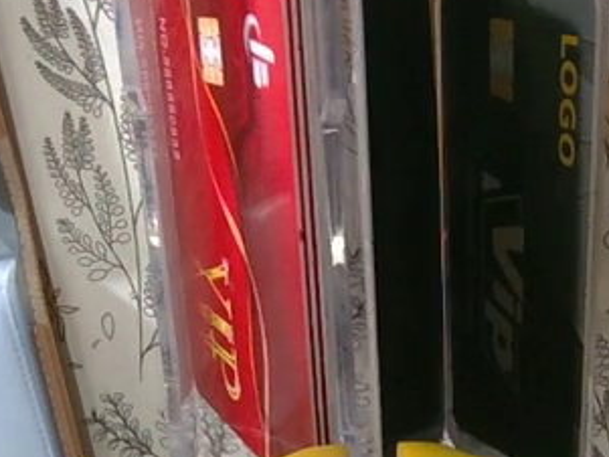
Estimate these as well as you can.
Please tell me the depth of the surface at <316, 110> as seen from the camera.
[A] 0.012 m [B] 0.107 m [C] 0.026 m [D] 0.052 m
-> B
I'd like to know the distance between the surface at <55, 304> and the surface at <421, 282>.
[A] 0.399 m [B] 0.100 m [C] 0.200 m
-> B
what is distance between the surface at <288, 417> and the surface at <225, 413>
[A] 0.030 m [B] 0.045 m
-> A
